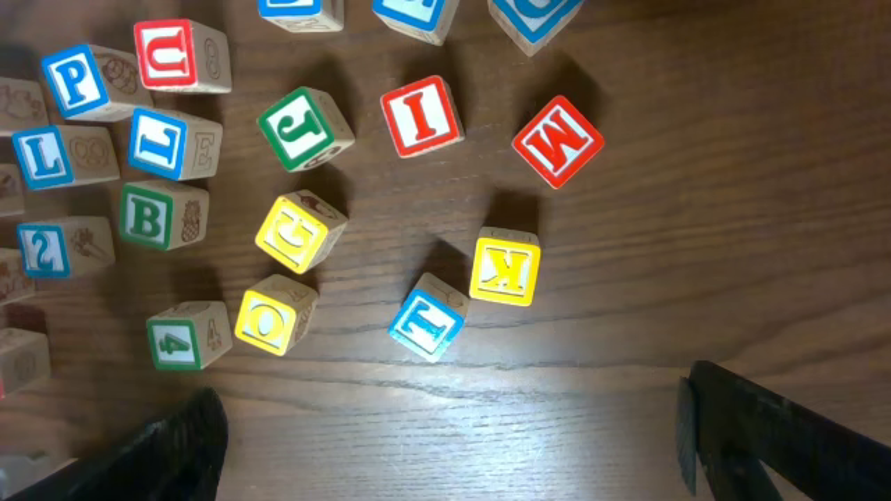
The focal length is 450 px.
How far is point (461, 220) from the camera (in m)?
0.242
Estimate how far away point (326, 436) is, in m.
0.285
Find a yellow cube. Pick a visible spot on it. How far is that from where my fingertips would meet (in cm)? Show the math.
Where the fingertips would meet: at (440, 414), depth ≈ 9.5 cm
Yellow cube: at (508, 251), depth ≈ 21.1 cm
Ahead = object depth - fingertip depth = 21.1 - 9.5 = 11.6 cm
Right of the fingertips ≈ 3.2 cm
Down from the fingertips ≈ -3.3 cm
Distance = √(ahead² + right² + down²) = √(11.6² + 3.2² + (-3.3)²) = 12.5 cm
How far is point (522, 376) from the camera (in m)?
0.257
